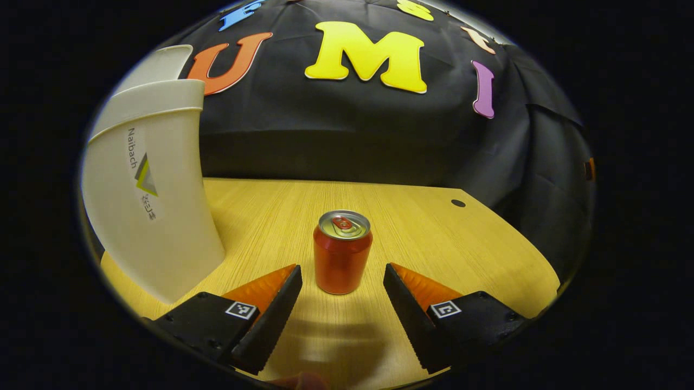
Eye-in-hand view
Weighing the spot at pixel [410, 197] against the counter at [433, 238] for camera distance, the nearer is the counter at [433, 238].
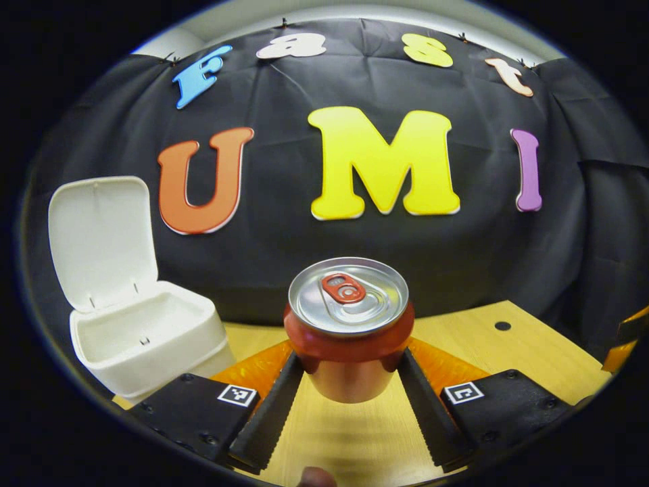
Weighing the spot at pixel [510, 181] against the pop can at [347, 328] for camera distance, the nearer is the pop can at [347, 328].
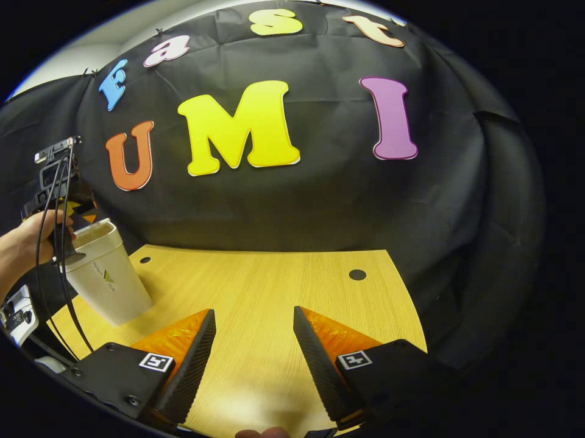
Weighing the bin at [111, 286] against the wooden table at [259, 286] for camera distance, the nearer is the bin.
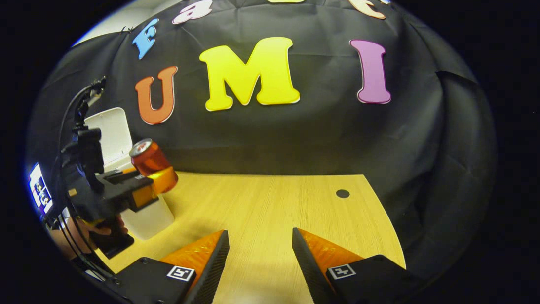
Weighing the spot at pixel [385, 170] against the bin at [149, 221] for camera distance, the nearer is the bin at [149, 221].
